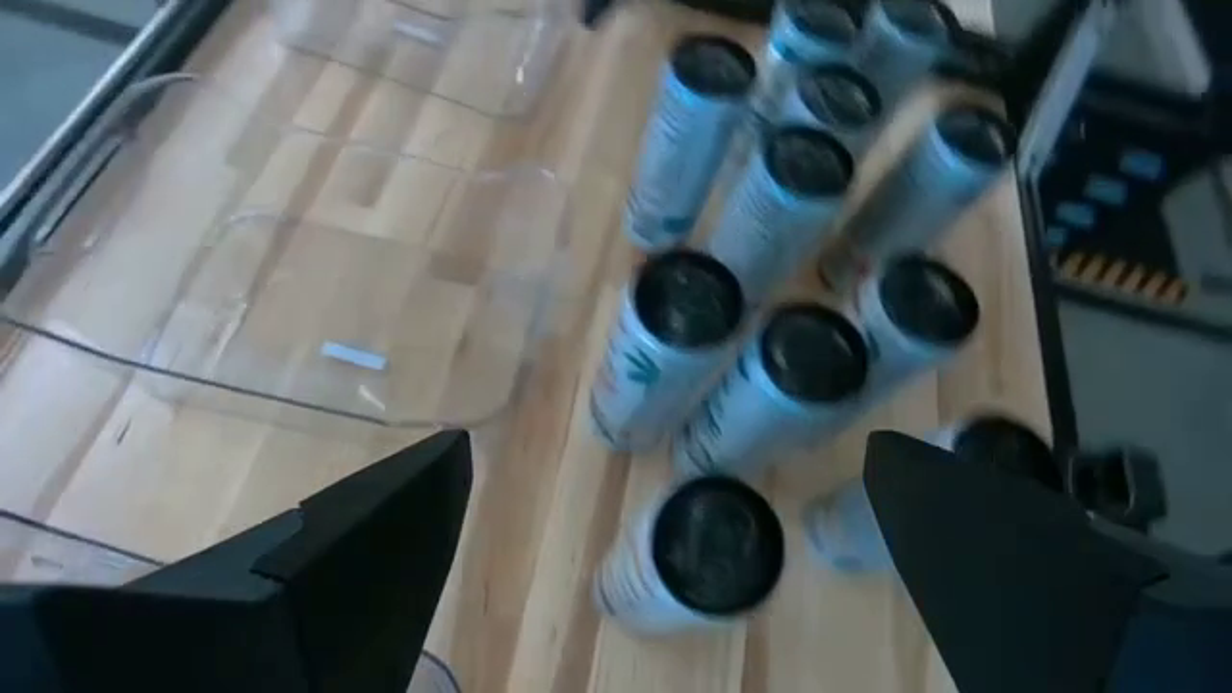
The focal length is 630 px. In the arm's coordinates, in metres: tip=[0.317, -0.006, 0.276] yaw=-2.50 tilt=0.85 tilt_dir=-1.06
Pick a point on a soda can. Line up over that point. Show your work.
Soda can: at (682, 307)
Spot straight below the gripper: (567, 615)
Error right in the picture ~ 0.037 m
Error up in the picture ~ 0.116 m
Picture right, in the arm's axes = (cos(yaw), sin(yaw)) = (cos(-2.50), sin(-2.50)) = (-0.801, -0.598)
Picture up, in the arm's axes = (-sin(yaw), cos(yaw)) = (0.598, -0.801)
Move = error right * picture right + error up * picture up = 0.037 * (-0.801, -0.598) + 0.116 * (0.598, -0.801) = (0.040, -0.115) m
Target = tip + move = (0.317, -0.006) + (0.040, -0.115) = (0.357, -0.121) m
Length of the move = sqrt(0.040**2 + (-0.115)**2) = 0.122 m
Lined up before moving (within 0.02 m)? 0.122 >= 0.02, so no
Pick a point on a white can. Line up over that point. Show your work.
White can: at (784, 203)
Spot straight below the gripper: (567, 615)
Error right in the picture ~ 0.098 m
Error up in the picture ~ 0.189 m
Picture right, in the arm's axes = (cos(yaw), sin(yaw)) = (cos(-2.50), sin(-2.50)) = (-0.801, -0.598)
Picture up, in the arm's axes = (-sin(yaw), cos(yaw)) = (0.598, -0.801)
Move = error right * picture right + error up * picture up = 0.098 * (-0.801, -0.598) + 0.189 * (0.598, -0.801) = (0.035, -0.210) m
Target = tip + move = (0.317, -0.006) + (0.035, -0.210) = (0.352, -0.216) m
Length of the move = sqrt(0.035**2 + (-0.210)**2) = 0.213 m
Lined up before moving (within 0.02 m)? 0.213 >= 0.02, so no
